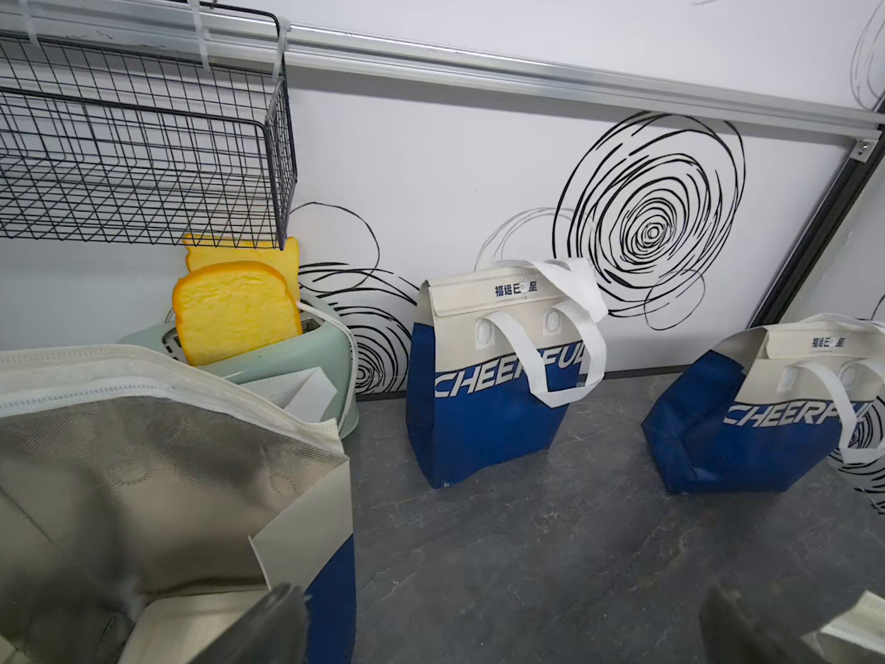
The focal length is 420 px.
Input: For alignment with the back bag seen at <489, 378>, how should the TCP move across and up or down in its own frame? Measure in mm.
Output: Left by 11 mm, then down by 134 mm.
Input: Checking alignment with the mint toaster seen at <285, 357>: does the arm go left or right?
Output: Left.
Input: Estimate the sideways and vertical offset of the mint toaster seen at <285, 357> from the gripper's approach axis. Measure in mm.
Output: Left by 226 mm, then down by 109 mm.
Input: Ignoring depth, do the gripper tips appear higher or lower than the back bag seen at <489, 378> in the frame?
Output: Lower.
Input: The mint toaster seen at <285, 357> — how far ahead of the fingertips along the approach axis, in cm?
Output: 34 cm.
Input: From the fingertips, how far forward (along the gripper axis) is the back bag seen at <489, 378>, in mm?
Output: 339 mm.
